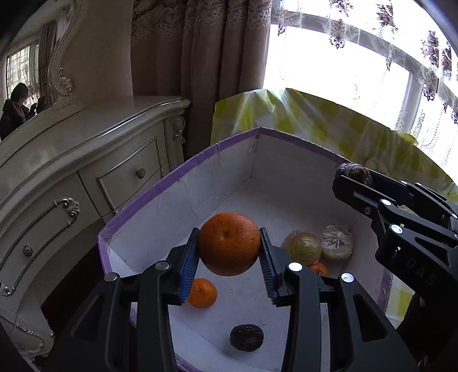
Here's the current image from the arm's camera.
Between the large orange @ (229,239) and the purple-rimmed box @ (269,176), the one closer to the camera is the large orange.
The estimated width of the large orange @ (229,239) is 36 mm.
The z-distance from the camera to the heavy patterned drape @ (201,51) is 367 mm.
